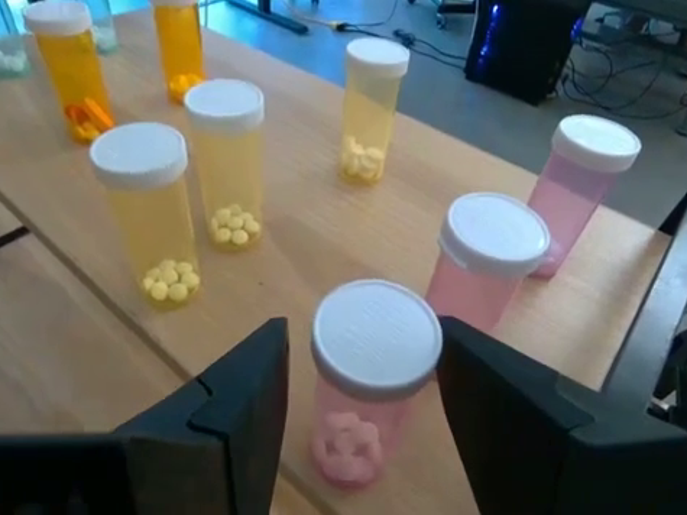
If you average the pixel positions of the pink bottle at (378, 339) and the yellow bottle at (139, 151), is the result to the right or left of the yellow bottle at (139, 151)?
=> Right.
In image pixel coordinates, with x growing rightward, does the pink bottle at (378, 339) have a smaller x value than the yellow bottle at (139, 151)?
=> No.
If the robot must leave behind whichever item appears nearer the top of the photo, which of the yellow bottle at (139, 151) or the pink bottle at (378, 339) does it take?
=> The pink bottle.
